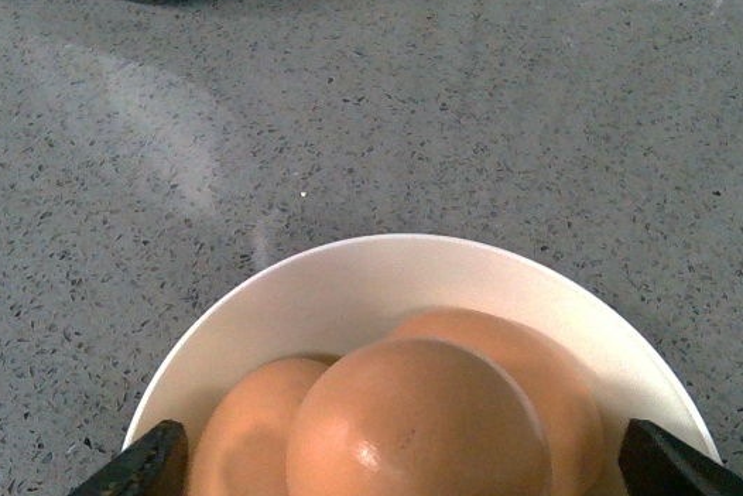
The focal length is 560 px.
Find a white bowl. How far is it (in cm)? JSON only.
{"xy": [334, 297], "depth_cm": 13.6}
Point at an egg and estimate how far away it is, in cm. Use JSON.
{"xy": [418, 452], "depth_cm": 7.5}
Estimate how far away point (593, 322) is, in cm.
12.3
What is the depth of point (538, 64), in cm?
24.6
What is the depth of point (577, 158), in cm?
21.4
